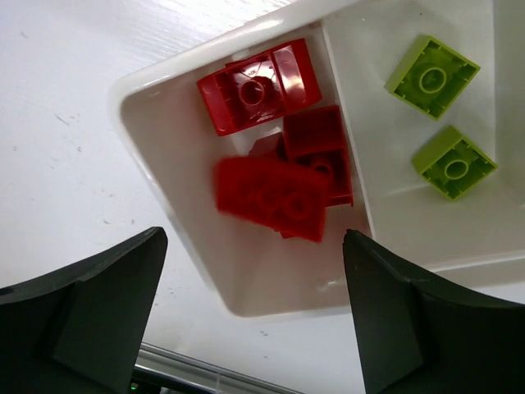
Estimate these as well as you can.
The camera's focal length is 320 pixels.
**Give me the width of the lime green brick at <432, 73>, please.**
Measured across, the lime green brick at <432, 73> comes to 3.5 centimeters.

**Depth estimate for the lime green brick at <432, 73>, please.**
Relative to the camera, the lime green brick at <432, 73> sits at a depth of 17.1 centimeters.

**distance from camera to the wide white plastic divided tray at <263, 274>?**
Along the camera's viewing axis, the wide white plastic divided tray at <263, 274> is 20.3 centimeters out.

